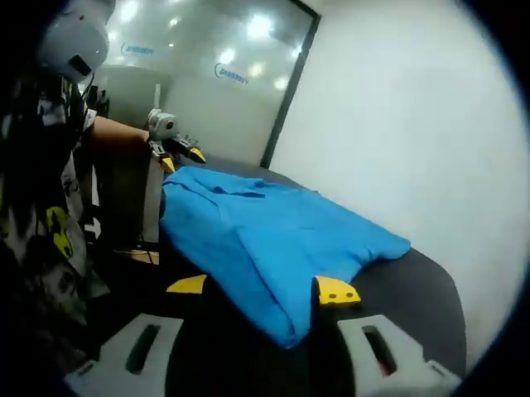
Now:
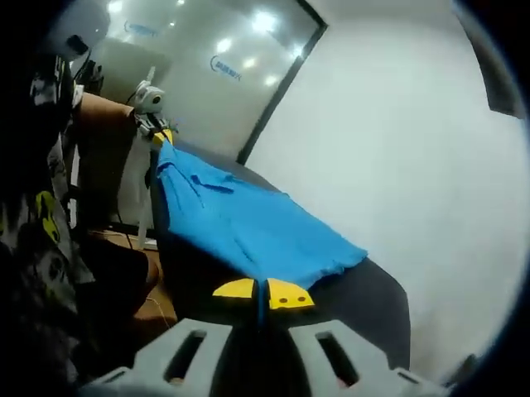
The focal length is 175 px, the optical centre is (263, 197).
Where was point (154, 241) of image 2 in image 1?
hidden
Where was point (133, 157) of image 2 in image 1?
[153, 176]
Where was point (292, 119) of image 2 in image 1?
[308, 114]
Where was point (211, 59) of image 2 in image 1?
[214, 67]
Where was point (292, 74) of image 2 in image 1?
[298, 70]
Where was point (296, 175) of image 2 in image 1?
[322, 171]
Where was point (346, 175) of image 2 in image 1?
[374, 161]
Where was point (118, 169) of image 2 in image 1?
[139, 189]
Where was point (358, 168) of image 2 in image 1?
[384, 151]
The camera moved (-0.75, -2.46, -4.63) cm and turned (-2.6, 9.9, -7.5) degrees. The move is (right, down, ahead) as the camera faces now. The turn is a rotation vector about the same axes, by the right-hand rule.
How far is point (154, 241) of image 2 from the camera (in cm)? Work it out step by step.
Same point in image 1: hidden, so can't triangulate
Estimated depth ≈ 100.1 cm
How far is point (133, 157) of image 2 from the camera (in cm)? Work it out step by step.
Same point in image 1: (153, 176)
Lens distortion: too large to triangulate
Estimated depth ≈ 84.7 cm
